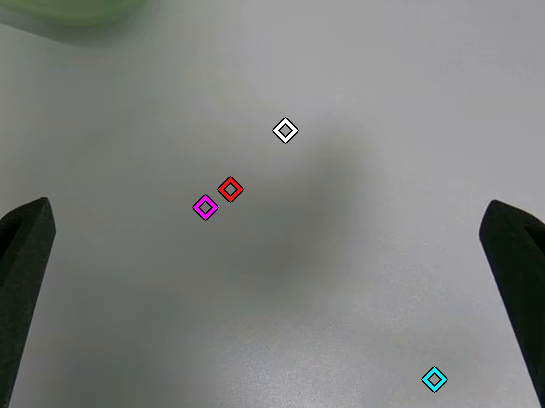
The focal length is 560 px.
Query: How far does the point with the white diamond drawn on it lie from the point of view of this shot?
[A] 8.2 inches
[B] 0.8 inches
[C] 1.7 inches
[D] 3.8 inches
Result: A
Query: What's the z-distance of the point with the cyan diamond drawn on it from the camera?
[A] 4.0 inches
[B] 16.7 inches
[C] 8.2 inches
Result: C
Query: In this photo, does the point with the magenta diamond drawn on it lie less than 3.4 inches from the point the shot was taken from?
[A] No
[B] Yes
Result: A
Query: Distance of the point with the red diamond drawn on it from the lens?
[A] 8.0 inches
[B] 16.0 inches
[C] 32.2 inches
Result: A
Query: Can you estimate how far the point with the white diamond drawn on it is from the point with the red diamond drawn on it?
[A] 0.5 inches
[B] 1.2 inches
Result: B
